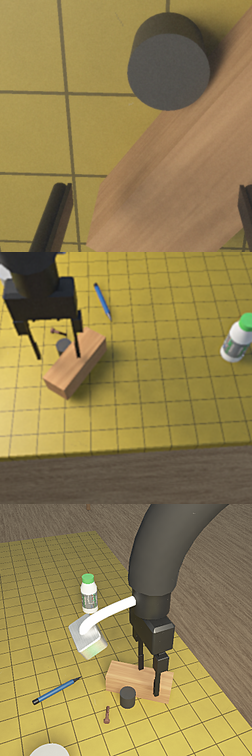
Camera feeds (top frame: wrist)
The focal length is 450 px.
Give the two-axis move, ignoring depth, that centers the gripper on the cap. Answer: right: 0.5 centimeters, then up: 4.4 centimeters
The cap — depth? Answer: 16.3 centimeters
